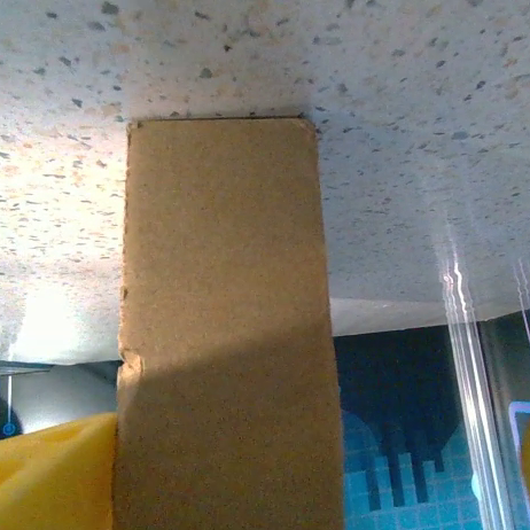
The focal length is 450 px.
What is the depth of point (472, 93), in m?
0.100
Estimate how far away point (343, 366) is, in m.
0.813
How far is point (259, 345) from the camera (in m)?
0.088
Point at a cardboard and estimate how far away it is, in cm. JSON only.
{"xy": [230, 453], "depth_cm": 7.7}
